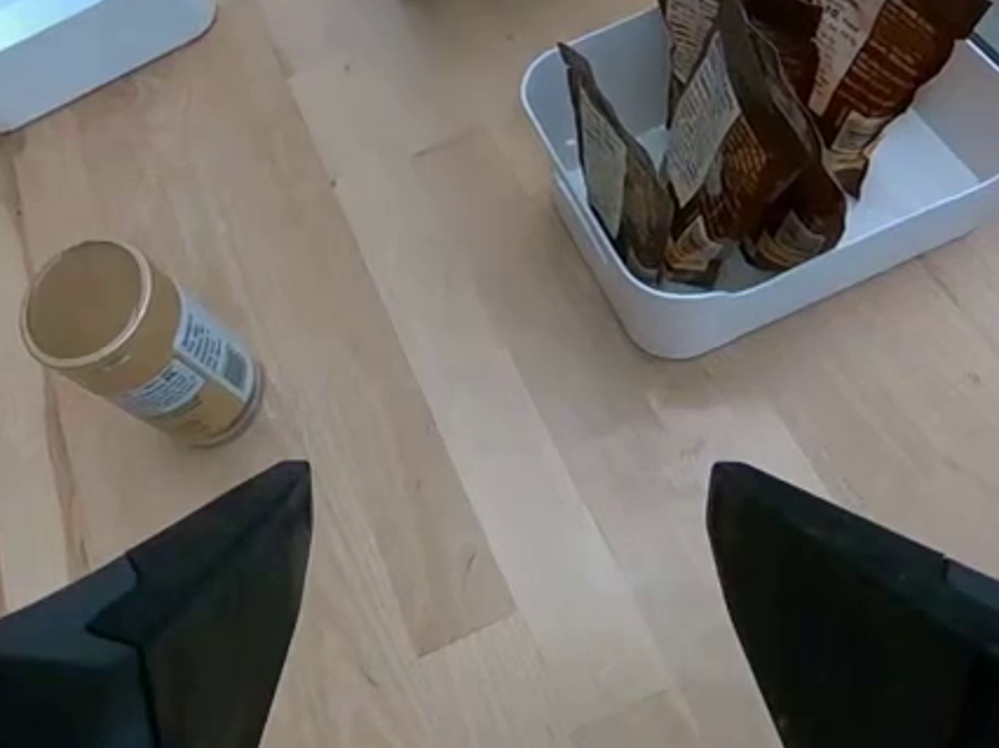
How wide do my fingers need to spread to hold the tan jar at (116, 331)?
My estimate is 5.5 cm.
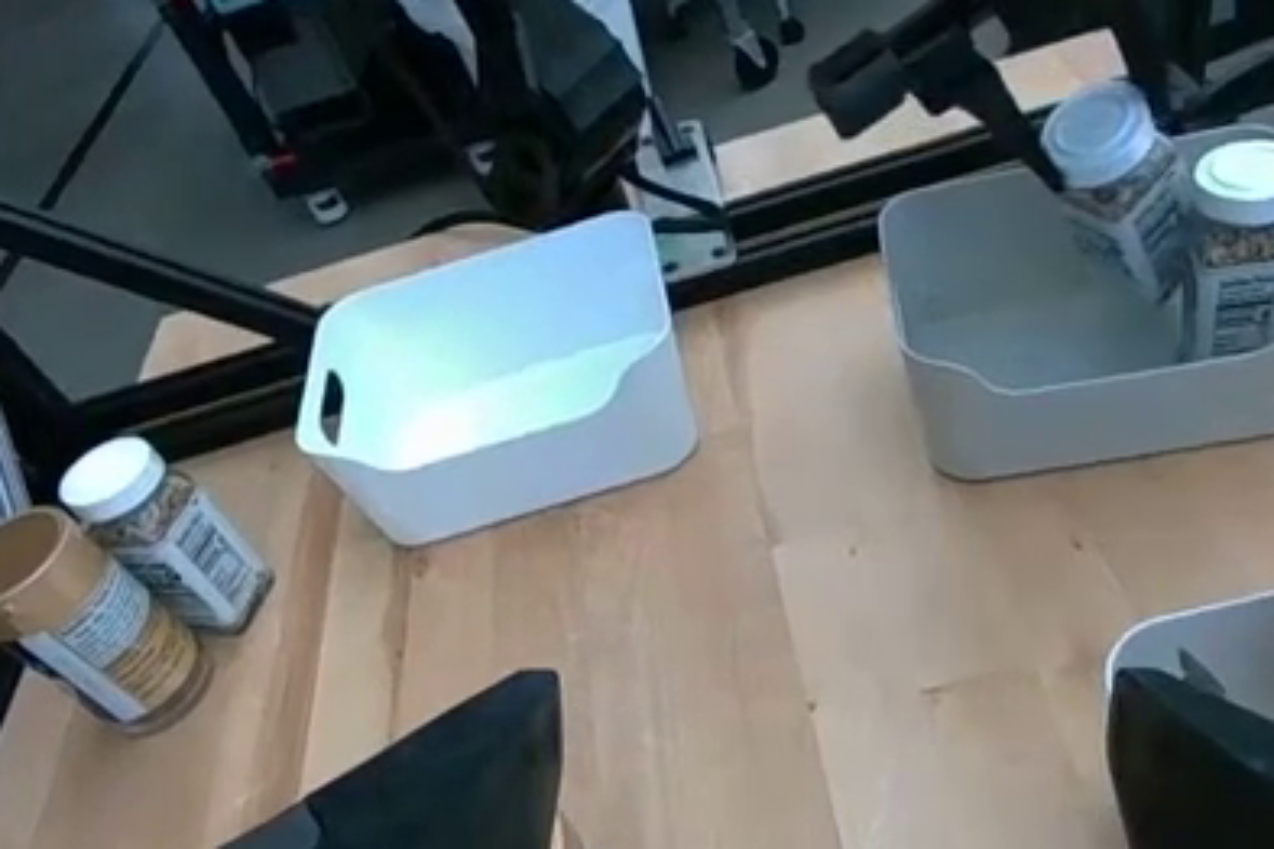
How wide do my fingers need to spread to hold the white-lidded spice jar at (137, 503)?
My estimate is 4.9 cm.
